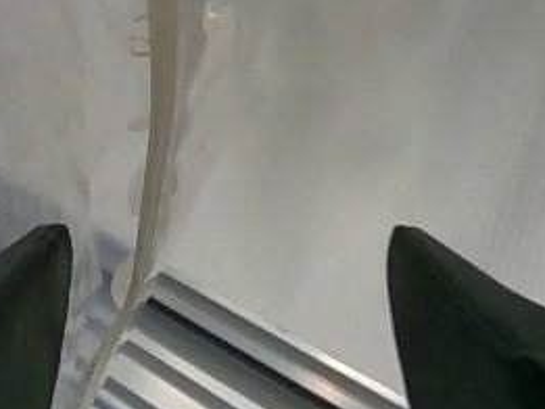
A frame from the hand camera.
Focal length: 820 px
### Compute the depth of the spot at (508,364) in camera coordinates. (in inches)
Estimated at 3.5 in.

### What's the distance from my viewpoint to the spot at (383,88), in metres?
Looks like 0.327 m.

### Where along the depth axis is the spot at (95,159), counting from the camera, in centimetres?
About 41.9 cm from the camera.

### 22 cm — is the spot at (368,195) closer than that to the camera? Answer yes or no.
No

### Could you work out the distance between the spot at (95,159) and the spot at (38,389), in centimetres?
Roughly 30.1 cm.

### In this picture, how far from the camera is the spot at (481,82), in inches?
Around 12.0 in.

